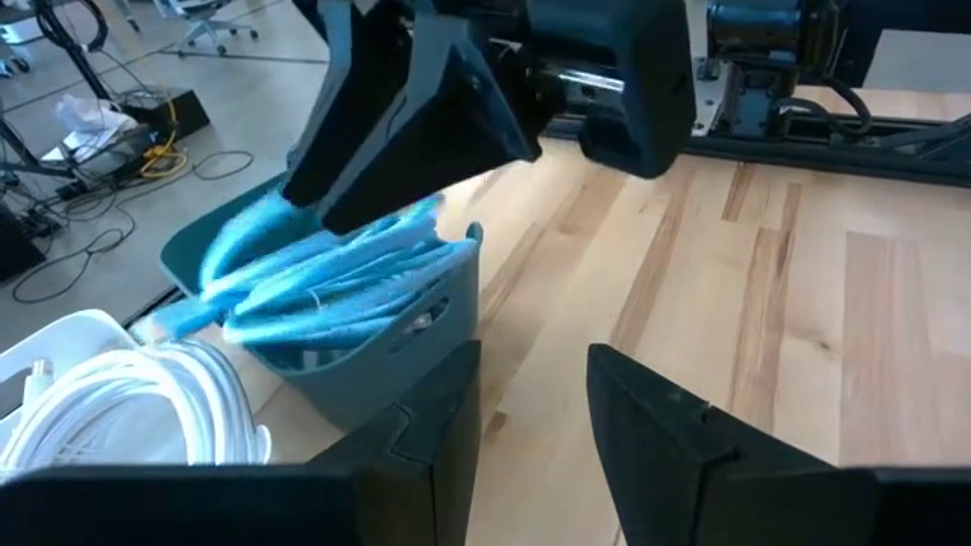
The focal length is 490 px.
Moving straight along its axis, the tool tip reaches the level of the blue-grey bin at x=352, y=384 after 13.0 cm.
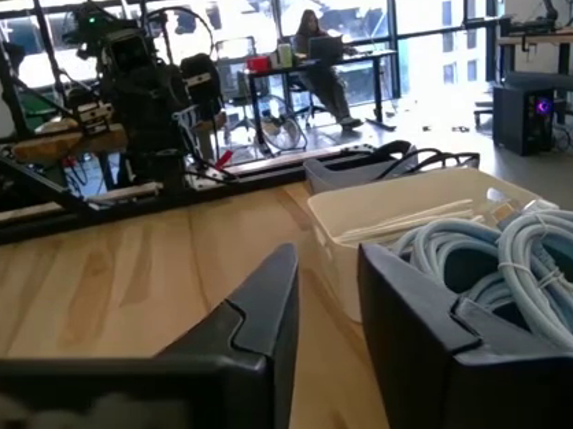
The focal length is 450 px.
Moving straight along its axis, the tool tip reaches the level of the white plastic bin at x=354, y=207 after 35.2 cm.
